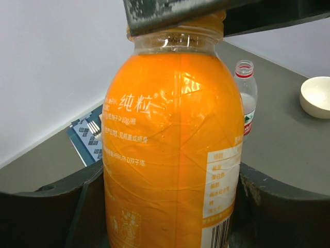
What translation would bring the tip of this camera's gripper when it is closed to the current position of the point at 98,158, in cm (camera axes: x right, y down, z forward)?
(-19.2, 7.6, 40.7)

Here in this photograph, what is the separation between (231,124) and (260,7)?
2.43 inches

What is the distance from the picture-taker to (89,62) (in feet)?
2.046

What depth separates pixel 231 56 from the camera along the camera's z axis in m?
0.729

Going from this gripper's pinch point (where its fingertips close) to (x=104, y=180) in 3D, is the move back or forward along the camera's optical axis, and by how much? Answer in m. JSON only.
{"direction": "back", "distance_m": 0.057}

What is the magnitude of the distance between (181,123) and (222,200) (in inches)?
1.44

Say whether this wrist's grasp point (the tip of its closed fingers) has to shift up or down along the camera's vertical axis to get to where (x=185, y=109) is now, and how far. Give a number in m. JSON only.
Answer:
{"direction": "up", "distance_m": 0.024}

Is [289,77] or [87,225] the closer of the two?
[87,225]

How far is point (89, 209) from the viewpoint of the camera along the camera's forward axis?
0.081 meters

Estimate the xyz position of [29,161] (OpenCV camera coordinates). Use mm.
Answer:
(-415, 111, 599)

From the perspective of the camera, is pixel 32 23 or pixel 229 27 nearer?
pixel 229 27

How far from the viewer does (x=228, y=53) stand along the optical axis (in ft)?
2.446

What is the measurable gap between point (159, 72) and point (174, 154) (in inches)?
1.17

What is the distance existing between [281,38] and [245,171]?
718 millimetres

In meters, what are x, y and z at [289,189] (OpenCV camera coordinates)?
(0.043, 0.023, 0.070)

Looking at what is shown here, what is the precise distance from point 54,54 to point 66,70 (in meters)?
0.056

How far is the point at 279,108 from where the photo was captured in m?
0.556

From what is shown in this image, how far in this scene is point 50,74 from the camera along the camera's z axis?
0.575 metres

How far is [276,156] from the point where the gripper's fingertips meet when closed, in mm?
420

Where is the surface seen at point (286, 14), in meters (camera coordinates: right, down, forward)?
(0.055, -0.051, 0.092)

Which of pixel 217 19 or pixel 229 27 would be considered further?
pixel 229 27

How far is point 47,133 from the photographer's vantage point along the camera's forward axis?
2.161ft

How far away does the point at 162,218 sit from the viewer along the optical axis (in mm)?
74

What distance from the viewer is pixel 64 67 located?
0.588 metres

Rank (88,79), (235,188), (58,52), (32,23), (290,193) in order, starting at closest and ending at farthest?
(290,193) < (235,188) < (32,23) < (58,52) < (88,79)

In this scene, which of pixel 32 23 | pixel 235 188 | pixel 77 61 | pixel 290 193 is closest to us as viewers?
pixel 290 193
